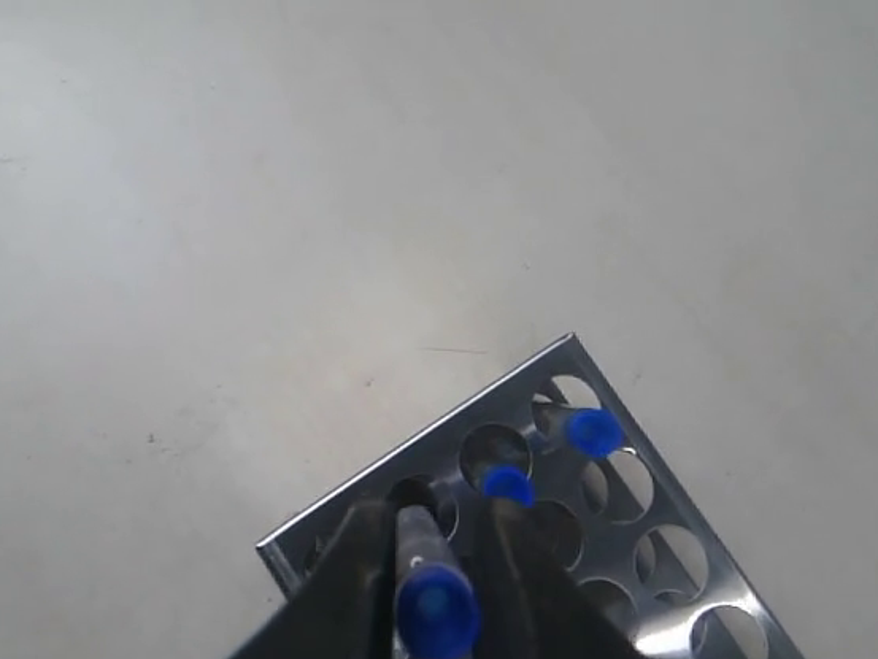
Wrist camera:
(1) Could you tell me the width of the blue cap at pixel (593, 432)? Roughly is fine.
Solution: 0.01m
